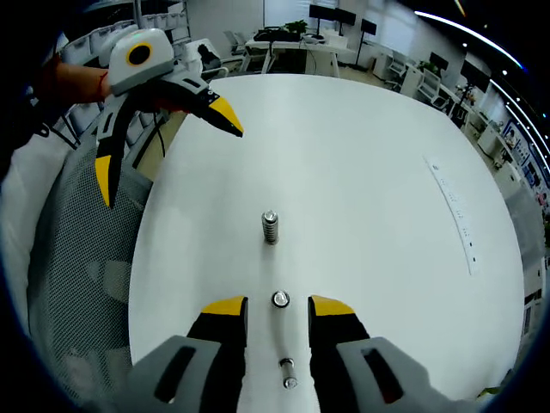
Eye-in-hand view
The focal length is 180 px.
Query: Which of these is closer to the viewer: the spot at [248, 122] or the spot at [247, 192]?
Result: spot at [247, 192]
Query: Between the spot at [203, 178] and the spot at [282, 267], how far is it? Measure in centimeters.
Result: 18.3
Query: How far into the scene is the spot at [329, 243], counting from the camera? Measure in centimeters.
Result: 21.8
